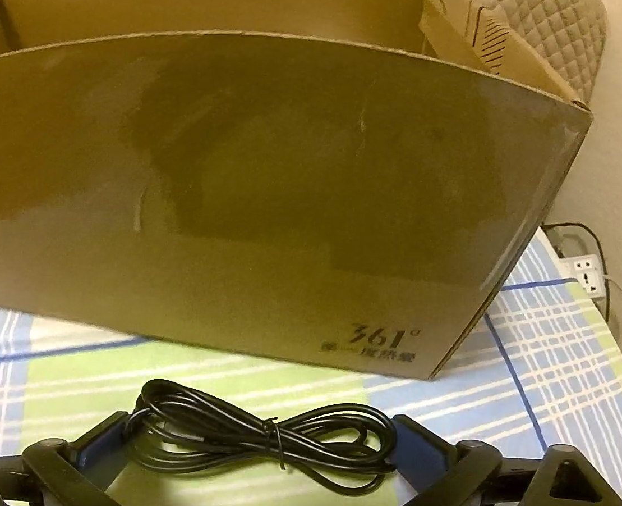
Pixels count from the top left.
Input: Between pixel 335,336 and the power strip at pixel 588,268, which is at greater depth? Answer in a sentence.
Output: Of the two, pixel 335,336 and the power strip at pixel 588,268, the farther is the power strip at pixel 588,268.
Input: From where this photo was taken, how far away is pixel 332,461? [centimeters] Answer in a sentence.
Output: The range from the camera to pixel 332,461 is 13.2 centimeters.
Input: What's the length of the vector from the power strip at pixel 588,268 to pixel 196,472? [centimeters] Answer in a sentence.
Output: A string stretched from the power strip at pixel 588,268 to pixel 196,472 would measure 68.7 centimeters.
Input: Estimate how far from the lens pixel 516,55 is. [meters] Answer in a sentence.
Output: Pixel 516,55 sits 0.109 meters from the camera.
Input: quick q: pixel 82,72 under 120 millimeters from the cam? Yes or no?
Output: yes
